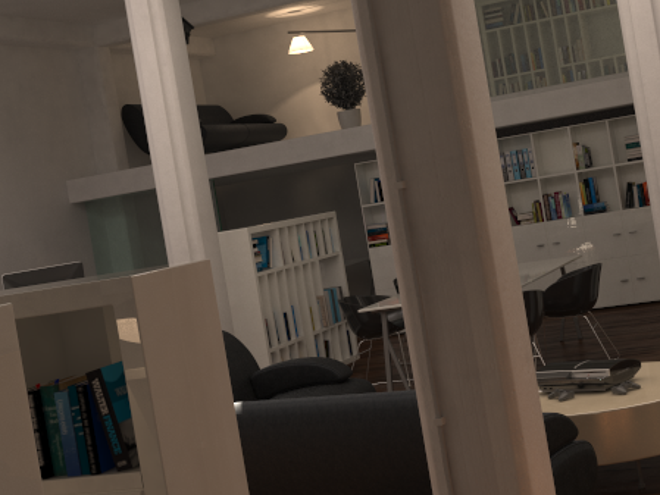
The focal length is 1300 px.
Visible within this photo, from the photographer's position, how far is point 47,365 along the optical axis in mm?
4866

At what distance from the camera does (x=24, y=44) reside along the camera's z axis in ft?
62.7

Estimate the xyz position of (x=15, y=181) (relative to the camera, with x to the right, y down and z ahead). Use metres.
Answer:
(-4.43, -0.94, 18.68)

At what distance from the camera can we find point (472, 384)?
5.13 metres

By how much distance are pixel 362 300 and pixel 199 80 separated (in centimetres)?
1103

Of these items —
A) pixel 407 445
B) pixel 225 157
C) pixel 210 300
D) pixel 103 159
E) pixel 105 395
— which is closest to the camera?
pixel 105 395

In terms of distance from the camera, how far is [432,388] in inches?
204

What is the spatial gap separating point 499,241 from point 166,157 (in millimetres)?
7945

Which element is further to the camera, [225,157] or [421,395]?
[225,157]

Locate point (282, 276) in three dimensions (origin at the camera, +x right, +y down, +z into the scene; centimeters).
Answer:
(-50, 31, 1418)

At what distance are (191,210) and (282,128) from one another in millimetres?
10491

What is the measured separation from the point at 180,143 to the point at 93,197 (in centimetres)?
717

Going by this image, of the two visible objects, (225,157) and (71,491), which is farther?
(225,157)

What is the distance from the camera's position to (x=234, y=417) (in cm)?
480

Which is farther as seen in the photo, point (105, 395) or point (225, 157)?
point (225, 157)

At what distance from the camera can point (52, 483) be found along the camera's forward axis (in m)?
4.49

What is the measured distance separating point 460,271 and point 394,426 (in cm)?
109

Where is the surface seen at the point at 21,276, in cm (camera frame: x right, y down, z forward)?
(-339, 32, 1462)

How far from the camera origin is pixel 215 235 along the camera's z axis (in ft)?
42.8

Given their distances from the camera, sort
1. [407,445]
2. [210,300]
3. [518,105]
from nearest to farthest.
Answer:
[210,300], [407,445], [518,105]

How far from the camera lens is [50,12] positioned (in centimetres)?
1867

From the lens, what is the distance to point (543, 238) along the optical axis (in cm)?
1744

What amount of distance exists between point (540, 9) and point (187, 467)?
565 inches
